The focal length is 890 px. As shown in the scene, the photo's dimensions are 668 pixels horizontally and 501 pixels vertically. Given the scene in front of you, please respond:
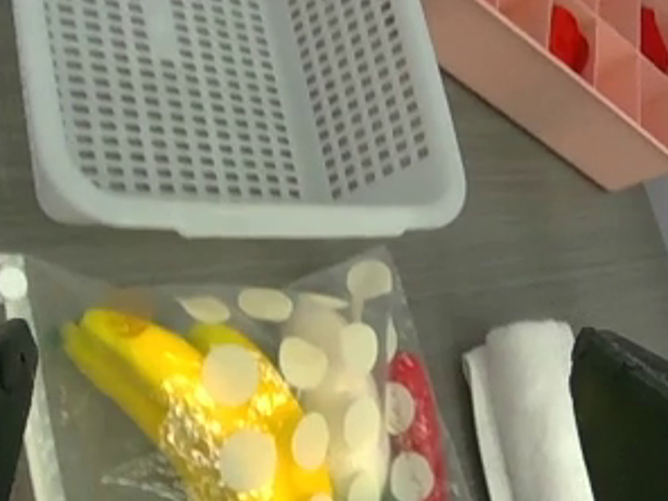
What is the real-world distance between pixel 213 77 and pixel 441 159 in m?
0.159

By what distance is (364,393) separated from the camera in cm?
49.9

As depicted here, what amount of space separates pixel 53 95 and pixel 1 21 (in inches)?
5.82

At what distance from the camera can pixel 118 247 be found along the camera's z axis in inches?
19.71

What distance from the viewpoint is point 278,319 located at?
467 mm

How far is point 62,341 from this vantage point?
1.401 feet

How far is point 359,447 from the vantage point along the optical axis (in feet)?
1.596

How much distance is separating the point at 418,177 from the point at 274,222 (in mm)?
138

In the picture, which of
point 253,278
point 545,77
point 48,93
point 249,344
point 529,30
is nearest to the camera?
point 48,93

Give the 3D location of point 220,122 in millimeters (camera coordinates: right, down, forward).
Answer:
(-73, -82, 570)

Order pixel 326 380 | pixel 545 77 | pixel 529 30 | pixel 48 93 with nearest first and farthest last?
pixel 48 93, pixel 326 380, pixel 545 77, pixel 529 30

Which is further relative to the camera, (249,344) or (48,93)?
(249,344)

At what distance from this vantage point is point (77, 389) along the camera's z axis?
0.450 m

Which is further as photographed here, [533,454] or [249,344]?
[533,454]

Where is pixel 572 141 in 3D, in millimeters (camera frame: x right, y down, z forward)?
(207, -96, 772)

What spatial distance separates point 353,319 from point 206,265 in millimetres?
96

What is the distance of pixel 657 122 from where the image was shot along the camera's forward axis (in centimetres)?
82.4

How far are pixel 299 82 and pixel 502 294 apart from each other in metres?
0.229

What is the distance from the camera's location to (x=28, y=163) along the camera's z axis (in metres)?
0.483

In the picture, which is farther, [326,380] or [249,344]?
[326,380]

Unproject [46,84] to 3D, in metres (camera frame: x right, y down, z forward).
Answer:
(-0.126, -0.073, 0.386)

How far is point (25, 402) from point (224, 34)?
1.619 ft

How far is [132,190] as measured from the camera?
51.1 centimetres
